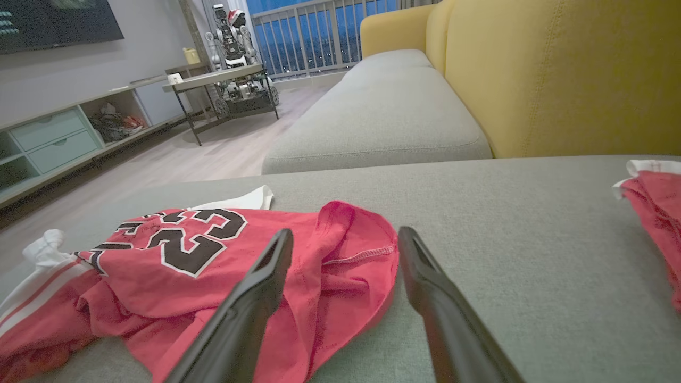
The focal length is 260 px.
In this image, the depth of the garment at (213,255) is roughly 8.6 in.
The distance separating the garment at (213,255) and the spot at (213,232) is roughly 1.3 in.
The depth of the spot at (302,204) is 13.7 in.
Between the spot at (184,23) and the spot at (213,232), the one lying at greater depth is the spot at (184,23).
